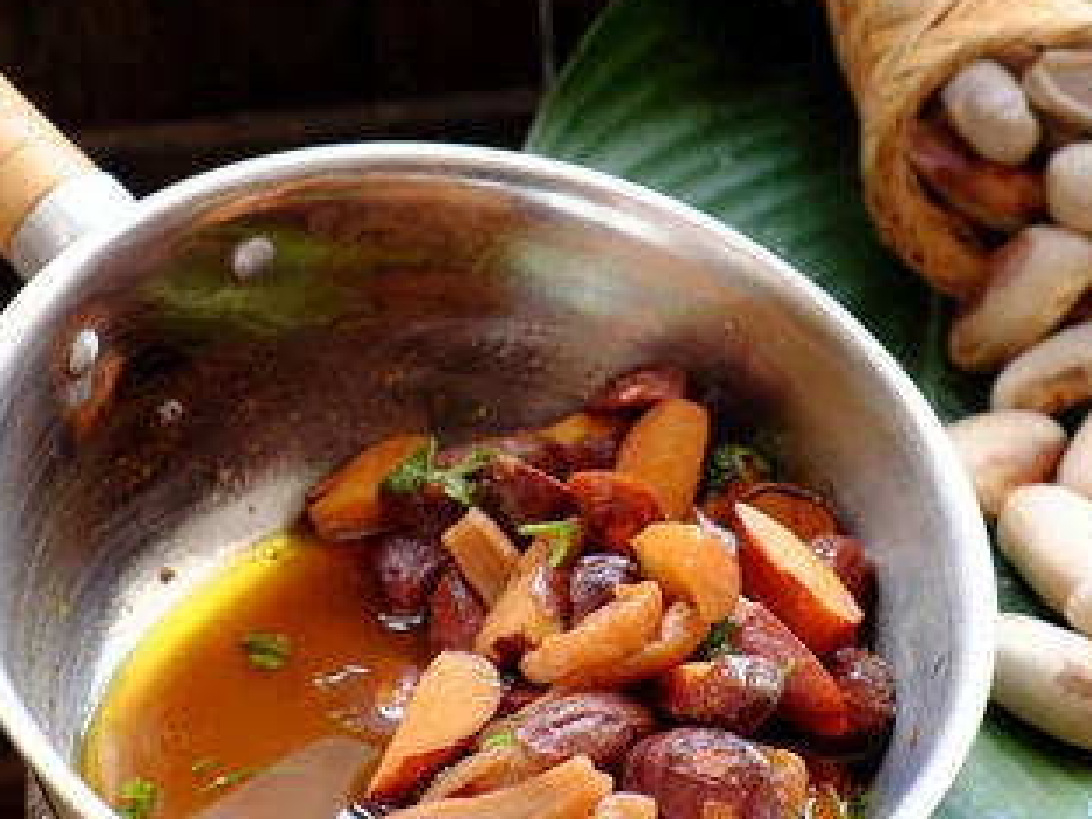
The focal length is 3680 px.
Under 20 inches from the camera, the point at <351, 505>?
no
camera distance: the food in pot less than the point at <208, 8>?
yes
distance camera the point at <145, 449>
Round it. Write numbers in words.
twenty-seven inches
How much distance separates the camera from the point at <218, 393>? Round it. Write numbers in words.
twenty-seven inches
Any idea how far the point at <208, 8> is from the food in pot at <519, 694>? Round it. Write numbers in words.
eleven inches
